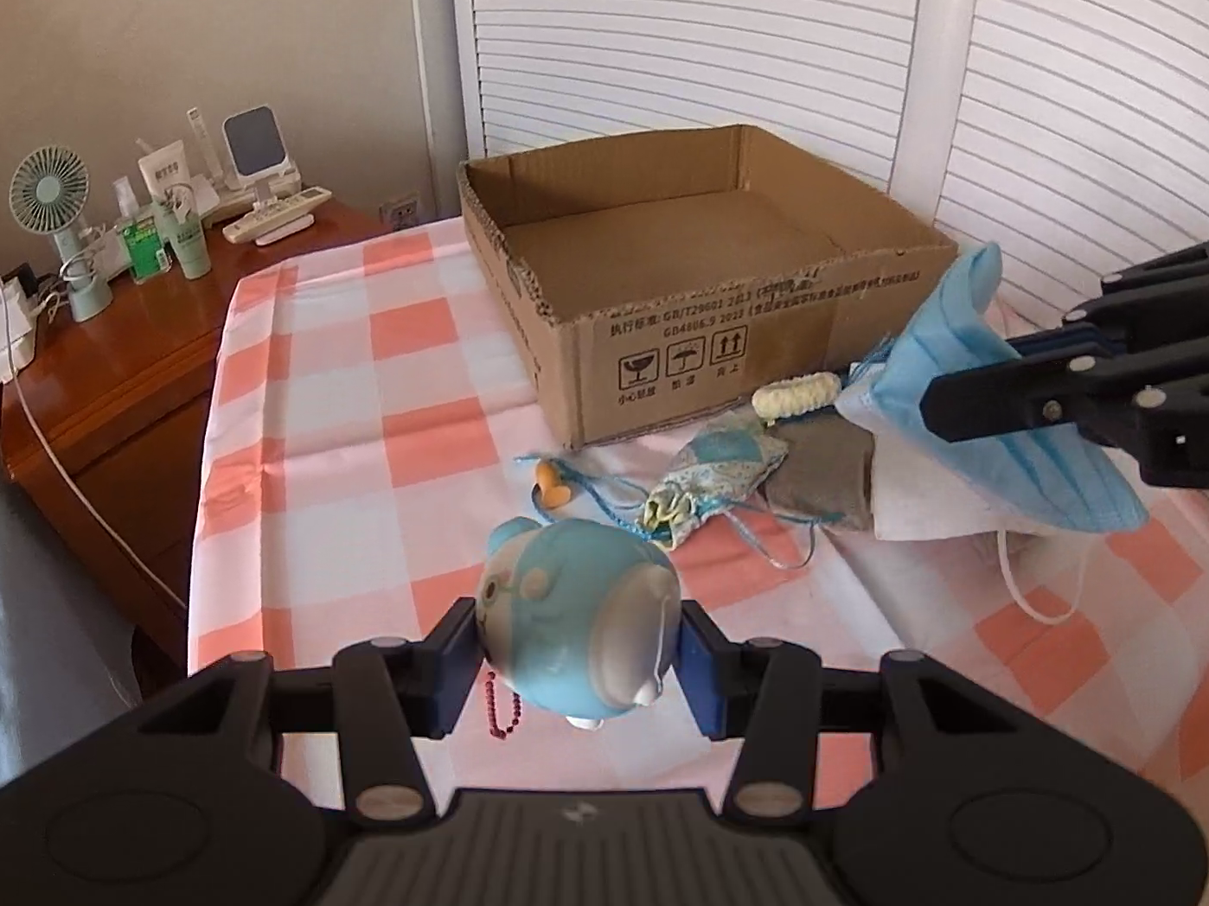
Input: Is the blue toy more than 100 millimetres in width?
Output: No
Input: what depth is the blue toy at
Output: 122 millimetres
